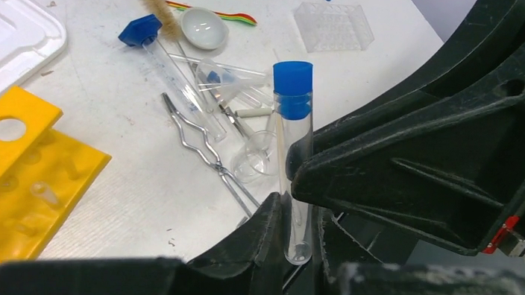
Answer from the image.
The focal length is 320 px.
Trimming the image upward from its lower edge, which of the brush @ (x=153, y=1) or the blue cap @ (x=293, y=80) is the first to be trimmed off? The blue cap
Would the blue cap @ (x=293, y=80) have a bigger row number than the brush @ (x=153, y=1) in an image array where row 0 is the top? Yes
Numbering the items starting from the image's left edge, which gets number 1, the brush @ (x=153, y=1) or the blue cap @ (x=293, y=80)? The brush
If the wrist camera were rolled a full turn about its viewing axis before the shot, which side of the brush @ (x=153, y=1) would the blue cap @ (x=293, y=80) appear on, left or right? Right
